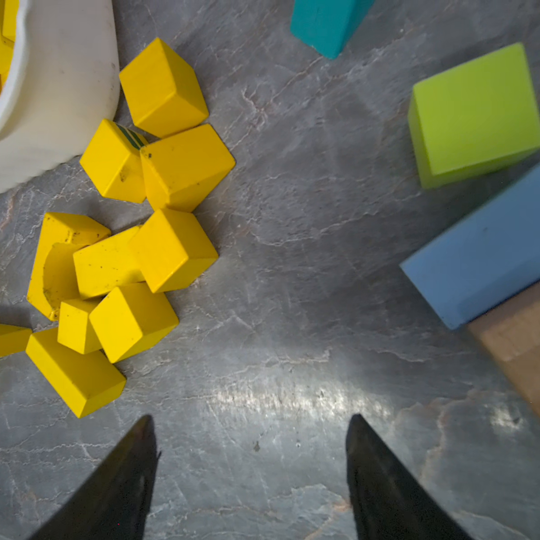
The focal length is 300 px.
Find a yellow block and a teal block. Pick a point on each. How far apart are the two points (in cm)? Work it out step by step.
Yellow block: pixel (85, 379), depth ≈ 18.6 cm
Teal block: pixel (325, 21), depth ≈ 13.3 cm
Gap across the image ≈ 21.3 cm
Depth gap = 18.6 - 13.3 = 5.3 cm
Total distance = √(gap across the image² + depth gap²) = √(21.3² + 5.3²) = 21.9 cm
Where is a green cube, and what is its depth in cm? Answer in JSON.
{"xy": [475, 124], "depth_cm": 9.5}
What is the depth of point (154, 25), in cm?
18.5
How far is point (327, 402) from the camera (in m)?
0.147
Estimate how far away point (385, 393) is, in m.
0.136
